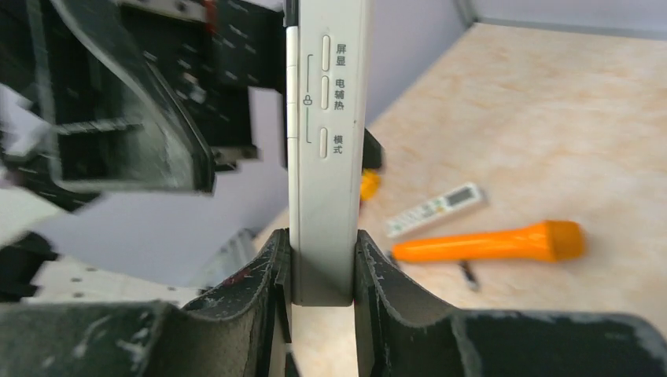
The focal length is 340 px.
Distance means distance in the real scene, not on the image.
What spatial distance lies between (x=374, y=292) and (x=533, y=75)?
0.625 m

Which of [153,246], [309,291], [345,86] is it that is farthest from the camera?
[153,246]

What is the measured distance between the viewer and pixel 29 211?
0.289 meters

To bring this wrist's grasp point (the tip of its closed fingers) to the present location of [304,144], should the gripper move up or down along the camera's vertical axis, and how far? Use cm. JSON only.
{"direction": "up", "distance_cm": 3.5}

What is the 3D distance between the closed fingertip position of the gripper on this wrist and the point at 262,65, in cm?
11.7

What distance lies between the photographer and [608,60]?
1.639 ft

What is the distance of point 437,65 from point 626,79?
1.143 feet

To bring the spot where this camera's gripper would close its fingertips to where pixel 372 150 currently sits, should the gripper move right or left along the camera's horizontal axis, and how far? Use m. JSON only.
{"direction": "right", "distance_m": 0.024}

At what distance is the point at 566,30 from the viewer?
586mm

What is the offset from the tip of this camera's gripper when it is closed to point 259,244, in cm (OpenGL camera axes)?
(-16.0, -9.8, -60.0)

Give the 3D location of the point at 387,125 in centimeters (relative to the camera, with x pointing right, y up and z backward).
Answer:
(11.4, 14.0, -72.5)

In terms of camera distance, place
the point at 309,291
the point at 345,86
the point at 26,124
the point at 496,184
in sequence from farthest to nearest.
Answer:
the point at 26,124, the point at 496,184, the point at 309,291, the point at 345,86

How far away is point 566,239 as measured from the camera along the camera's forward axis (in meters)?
0.358

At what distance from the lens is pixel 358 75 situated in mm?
103

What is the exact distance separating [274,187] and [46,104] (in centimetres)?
68.0

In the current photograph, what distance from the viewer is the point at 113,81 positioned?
12.6 cm

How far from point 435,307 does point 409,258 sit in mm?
430

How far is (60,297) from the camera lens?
39.3 centimetres

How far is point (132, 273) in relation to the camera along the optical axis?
0.765 metres

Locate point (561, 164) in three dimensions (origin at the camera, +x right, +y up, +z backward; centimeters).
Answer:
(30.6, 3.5, -45.1)

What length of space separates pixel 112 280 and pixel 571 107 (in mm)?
685

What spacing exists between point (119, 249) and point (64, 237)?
3.92 inches

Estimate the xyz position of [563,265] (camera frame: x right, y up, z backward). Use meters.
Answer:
(0.262, -0.086, -0.384)

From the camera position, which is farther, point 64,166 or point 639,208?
point 639,208

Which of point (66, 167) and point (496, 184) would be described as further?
point (496, 184)

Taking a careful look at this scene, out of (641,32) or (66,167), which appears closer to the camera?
(66,167)

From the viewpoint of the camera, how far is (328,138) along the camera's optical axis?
0.357 ft
